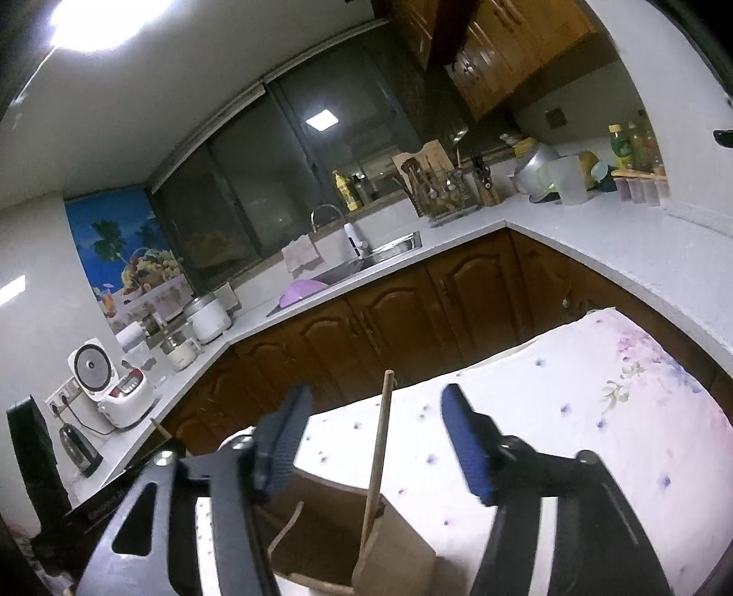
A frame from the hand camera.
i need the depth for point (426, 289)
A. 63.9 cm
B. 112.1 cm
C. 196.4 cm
B
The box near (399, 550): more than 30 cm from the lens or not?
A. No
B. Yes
A
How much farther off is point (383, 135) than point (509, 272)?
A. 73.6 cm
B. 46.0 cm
B
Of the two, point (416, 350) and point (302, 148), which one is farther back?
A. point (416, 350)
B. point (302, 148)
B
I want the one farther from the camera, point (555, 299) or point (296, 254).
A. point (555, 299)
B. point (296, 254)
B
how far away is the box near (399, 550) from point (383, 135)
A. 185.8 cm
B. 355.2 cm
A
